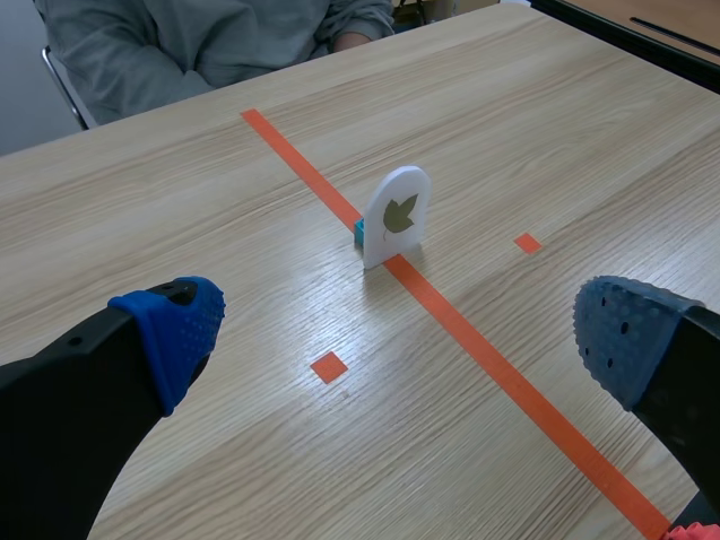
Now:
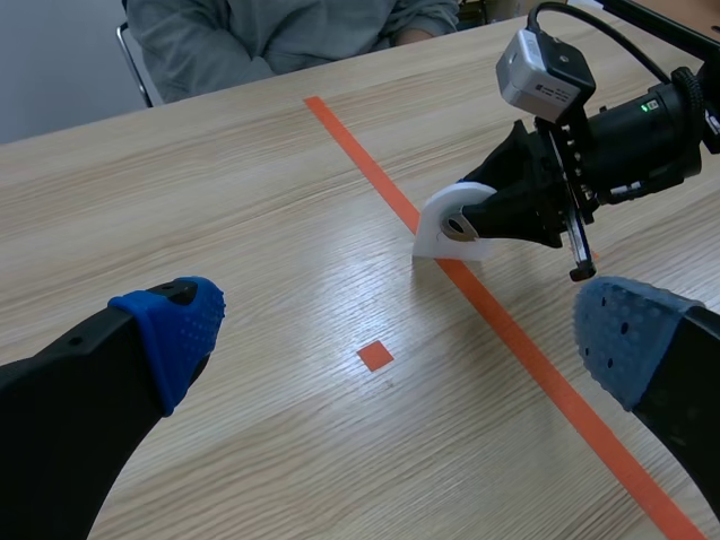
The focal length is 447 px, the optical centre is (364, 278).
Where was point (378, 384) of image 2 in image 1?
[333, 396]
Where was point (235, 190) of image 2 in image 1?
[175, 211]
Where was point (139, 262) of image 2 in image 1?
[77, 295]
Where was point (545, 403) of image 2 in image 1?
[500, 397]
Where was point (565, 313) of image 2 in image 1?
[513, 306]
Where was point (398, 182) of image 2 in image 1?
[342, 189]
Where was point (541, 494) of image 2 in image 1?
[502, 487]
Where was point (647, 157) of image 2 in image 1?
moved
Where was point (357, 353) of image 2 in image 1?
[311, 366]
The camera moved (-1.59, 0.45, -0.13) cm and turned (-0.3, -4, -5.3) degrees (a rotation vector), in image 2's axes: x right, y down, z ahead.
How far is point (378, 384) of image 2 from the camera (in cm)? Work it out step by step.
Match in image 1: (333, 396)
Lens distortion: small
With the camera's turn undone = (333, 396) rotated by (0.3, 4, 5.3) degrees = (354, 391)
Disparity in x = 354 - 378 = -24 px
Pixels from centre = 354 - 364 = -10 px
Depth = (focal length * move right - pixels from centre * move ahead) / disparity = (447 * (-1.59) - (-10) * (-0.13)) / (-24) = (-710.73 - 1.3) / (-24) = -712.03 / (-24) = 29.7 cm
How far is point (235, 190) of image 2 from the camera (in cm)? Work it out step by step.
Match in image 1: (175, 211)
Lens distortion: small
With the camera's turn undone = (175, 211) rotated by (0.3, 4, 5.3) degrees = (217, 195)
Disparity in x = 217 - 235 = -18 px
Pixels from centre = 217 - 364 = -147 px
Depth = (focal length * move right - pixels from centre * move ahead) / disparity = (447 * (-1.59) - (-147) * (-0.13)) / (-18) = (-710.73 - 19.11) / (-18) = -729.84 / (-18) = 40.5 cm
